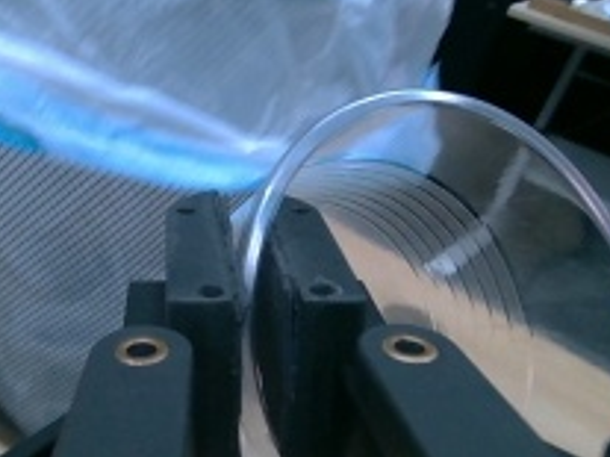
At what distance from the camera does the surface at (204, 42) appear? Tell me briefly. Answer: It's 189 mm away.
Which one is deeper in the image, the surface at (51, 122) or the surface at (573, 154)? Tell me briefly. Answer: The surface at (573, 154) is further.
Please tell me the depth of the surface at (86, 140) as seen from the camera. Tell me briefly. Answer: Roughly 172 mm from the viewpoint.
Tell me how far into the scene the surface at (375, 370) sits, measured from the camera. Tell me briefly. Answer: 70 mm or so.
Which of the surface at (4, 1) and the surface at (213, 346) is at the front, depth-wise? Tell me briefly. Answer: The surface at (213, 346) is nearer.
Roughly how far is the surface at (204, 42) from the surface at (375, 370) in the actual scene? Tell me briefly. Answer: About 143 mm.
Report the point-to-point distance between the surface at (573, 154) and the surface at (213, 346). Tell me briefly. Answer: Roughly 2047 mm in a straight line.
